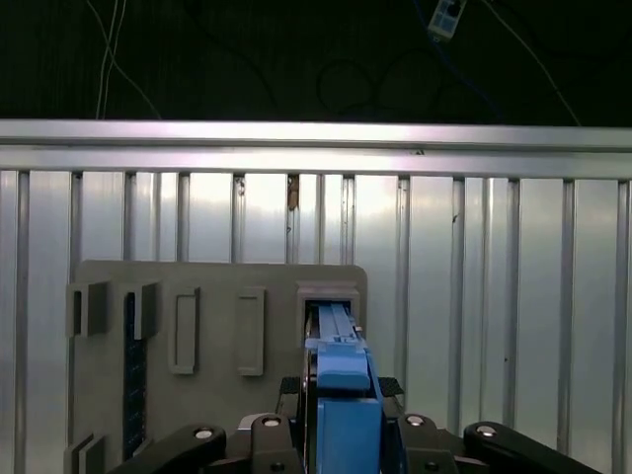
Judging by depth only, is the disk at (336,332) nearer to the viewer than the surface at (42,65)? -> Yes
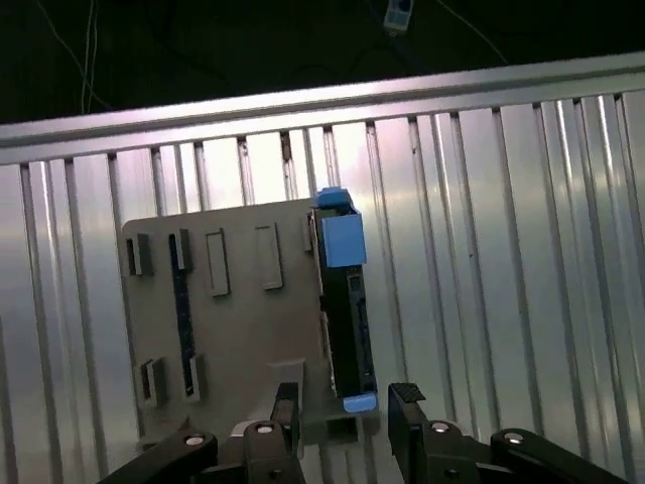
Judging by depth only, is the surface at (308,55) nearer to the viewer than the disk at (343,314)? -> No
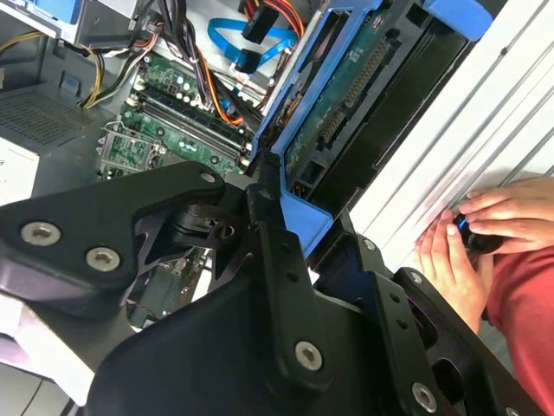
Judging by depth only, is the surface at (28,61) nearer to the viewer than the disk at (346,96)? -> No
